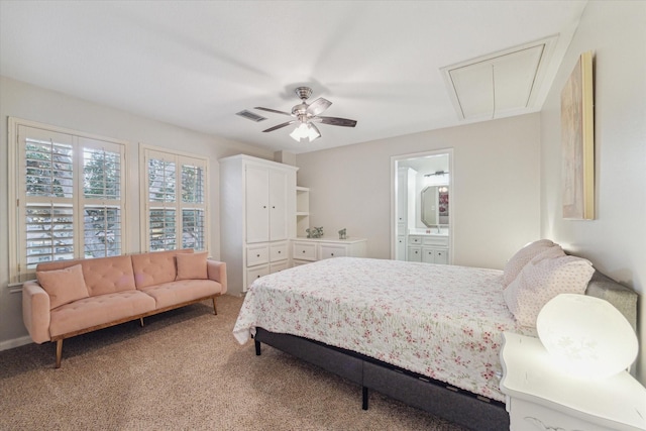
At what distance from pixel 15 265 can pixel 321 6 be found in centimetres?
356

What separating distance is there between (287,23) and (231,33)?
1.39ft

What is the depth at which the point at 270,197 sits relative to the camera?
466 cm

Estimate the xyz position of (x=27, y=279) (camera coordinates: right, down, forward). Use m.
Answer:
(-2.90, 0.63, 2.67)

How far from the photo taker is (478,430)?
139cm

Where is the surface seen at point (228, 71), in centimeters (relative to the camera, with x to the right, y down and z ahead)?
(-84, -129, 243)

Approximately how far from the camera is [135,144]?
11.4ft

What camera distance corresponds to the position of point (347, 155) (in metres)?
4.91

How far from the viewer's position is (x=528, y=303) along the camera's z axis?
1375 mm

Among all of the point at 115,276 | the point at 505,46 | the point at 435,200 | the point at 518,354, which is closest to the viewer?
the point at 518,354

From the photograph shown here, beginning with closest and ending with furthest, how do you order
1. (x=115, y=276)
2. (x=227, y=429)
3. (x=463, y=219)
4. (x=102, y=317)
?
(x=227, y=429) < (x=102, y=317) < (x=115, y=276) < (x=463, y=219)

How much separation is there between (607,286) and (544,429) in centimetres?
67

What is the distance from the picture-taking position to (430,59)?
224cm

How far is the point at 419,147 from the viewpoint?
417 centimetres

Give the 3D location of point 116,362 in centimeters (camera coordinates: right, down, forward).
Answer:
(-177, 126, 233)

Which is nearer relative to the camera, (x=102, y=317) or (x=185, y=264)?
(x=102, y=317)

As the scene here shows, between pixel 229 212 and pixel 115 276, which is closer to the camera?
pixel 115 276

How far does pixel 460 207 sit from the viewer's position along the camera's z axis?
3826 millimetres

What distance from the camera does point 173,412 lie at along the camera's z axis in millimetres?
1739

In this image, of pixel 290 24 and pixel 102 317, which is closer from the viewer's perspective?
pixel 290 24

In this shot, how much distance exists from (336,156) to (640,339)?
440 cm

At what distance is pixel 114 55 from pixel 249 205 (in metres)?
2.44

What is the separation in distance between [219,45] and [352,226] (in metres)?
3.43
